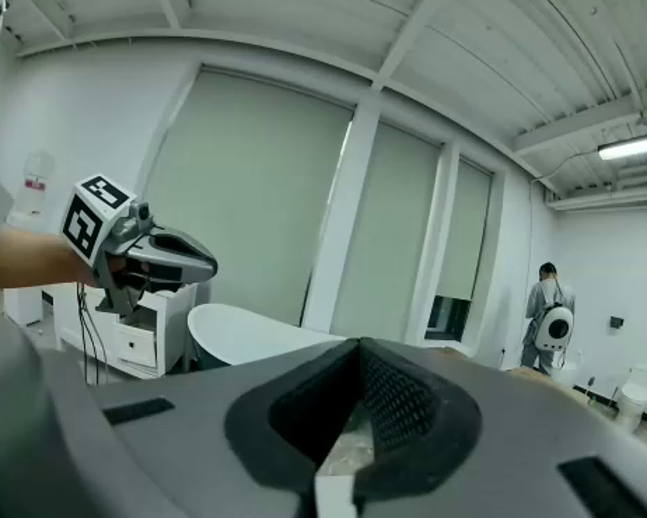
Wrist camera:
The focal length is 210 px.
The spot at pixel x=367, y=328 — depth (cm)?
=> 191.3 cm
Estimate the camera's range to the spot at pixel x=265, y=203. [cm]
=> 166.2 cm
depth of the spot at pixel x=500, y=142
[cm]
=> 150.2 cm
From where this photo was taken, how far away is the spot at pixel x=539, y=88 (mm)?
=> 822 mm
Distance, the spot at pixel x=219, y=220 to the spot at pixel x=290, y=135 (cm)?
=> 90.2 cm
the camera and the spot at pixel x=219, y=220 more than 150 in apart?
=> Nope
